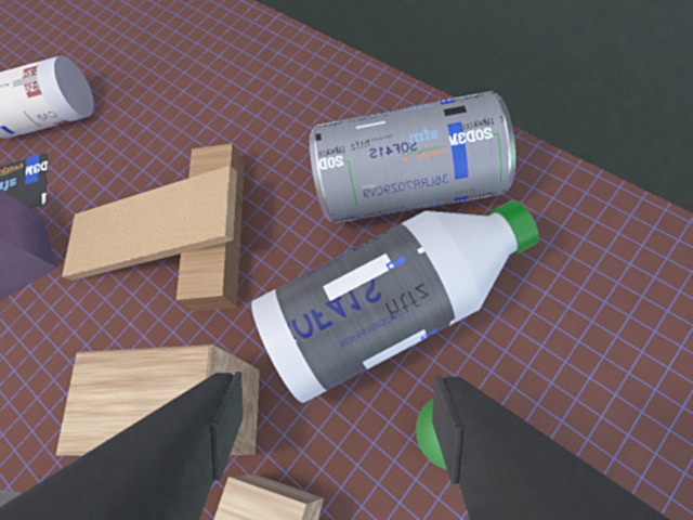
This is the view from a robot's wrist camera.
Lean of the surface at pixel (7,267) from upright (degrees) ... 0
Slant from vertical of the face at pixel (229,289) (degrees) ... 0
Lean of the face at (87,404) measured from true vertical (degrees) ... 90
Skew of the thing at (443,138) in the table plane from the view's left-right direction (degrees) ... 6
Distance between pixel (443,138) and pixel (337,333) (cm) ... 13.1
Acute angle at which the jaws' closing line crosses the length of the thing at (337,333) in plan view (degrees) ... 27
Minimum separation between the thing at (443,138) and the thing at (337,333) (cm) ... 1.2
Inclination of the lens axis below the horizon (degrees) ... 66
